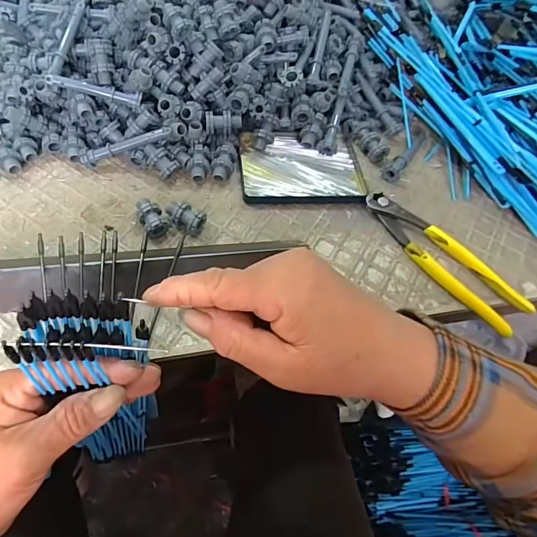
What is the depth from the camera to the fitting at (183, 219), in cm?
39.5
